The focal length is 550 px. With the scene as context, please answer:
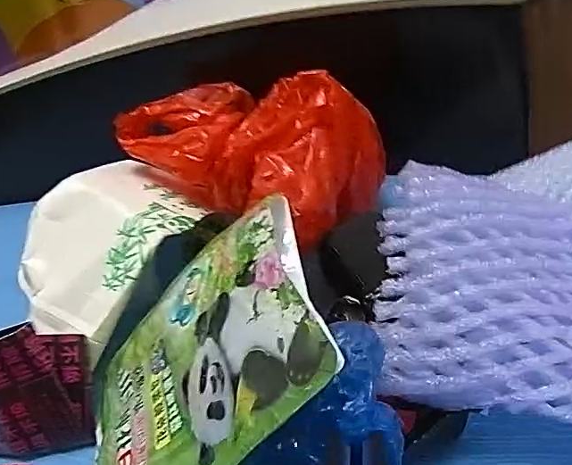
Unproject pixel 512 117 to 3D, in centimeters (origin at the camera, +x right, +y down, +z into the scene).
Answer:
(11.1, -6.1, 25.5)

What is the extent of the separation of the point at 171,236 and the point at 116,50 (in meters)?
0.14

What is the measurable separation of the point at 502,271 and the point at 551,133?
861 mm

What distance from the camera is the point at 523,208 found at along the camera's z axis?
172 millimetres

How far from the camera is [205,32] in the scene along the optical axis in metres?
0.28

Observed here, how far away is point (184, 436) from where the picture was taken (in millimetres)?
152

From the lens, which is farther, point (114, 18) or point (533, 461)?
point (114, 18)

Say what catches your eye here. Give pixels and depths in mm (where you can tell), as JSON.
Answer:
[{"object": "purple foam net", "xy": [551, 313]}, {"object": "green panda pouch", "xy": [212, 376], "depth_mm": 149}, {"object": "blue plastic bag", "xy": [346, 394], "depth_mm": 125}]

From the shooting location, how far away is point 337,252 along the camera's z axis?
197mm

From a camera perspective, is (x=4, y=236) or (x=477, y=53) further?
(x=4, y=236)

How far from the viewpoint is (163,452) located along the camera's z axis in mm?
156

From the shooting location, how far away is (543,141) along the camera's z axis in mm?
874

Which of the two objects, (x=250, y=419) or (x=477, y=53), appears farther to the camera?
(x=477, y=53)

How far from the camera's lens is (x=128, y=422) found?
7.08 inches

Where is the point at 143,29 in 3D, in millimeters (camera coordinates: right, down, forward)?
(-93, -132, 329)

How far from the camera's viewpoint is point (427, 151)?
11.01 inches

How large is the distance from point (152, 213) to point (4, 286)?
0.15 m

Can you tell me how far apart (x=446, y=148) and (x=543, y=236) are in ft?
0.39
